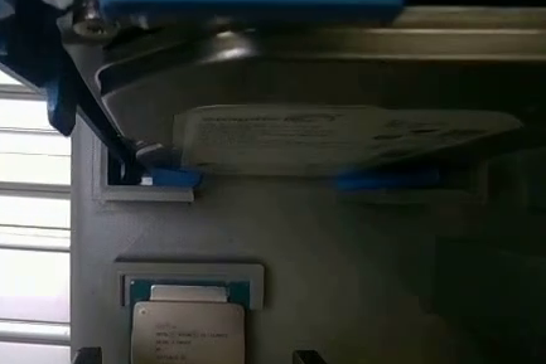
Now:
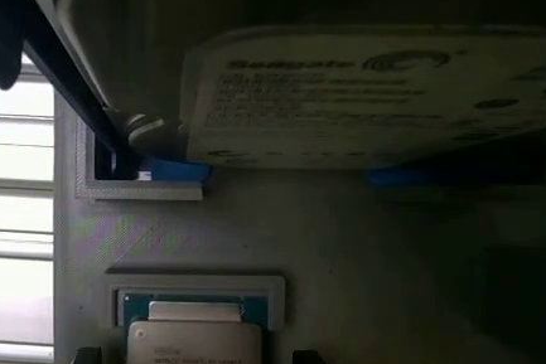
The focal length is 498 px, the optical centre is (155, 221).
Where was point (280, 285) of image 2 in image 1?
[260, 272]
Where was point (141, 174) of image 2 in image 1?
[144, 179]
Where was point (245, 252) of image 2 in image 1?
[231, 244]
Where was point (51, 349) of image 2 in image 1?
[68, 327]
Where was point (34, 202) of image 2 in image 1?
[55, 202]
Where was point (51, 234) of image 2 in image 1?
[68, 230]
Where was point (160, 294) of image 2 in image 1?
[160, 279]
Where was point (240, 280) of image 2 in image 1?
[226, 267]
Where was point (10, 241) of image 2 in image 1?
[33, 235]
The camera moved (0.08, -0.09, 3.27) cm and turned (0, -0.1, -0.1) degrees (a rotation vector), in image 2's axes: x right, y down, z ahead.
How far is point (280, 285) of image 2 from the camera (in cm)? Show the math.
In image 1: (260, 272)
Lens distortion: small
With the camera's turn undone = (260, 272) rotated by (0, 0.1, 0.1) degrees = (261, 272)
Disparity in x = 261 - 280 = -19 px
Pixels from centre = 261 - 155 = 106 px
Depth = (focal length * move right - pixels from centre * move ahead) / disparity = (498 * 0.08 - 106 * 3.27) / (-19) = (39.84 - 346.62) / (-19) = -306.78 / (-19) = 16.1 cm
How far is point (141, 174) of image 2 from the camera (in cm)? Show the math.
In image 1: (144, 179)
Lens distortion: small
With the camera's turn undone = (144, 179) rotated by (0, 0.1, 0.1) degrees = (145, 179)
Disparity in y = 179 - 174 = 5 px, too small to triangulate
Estimated depth ~ 15.8 cm
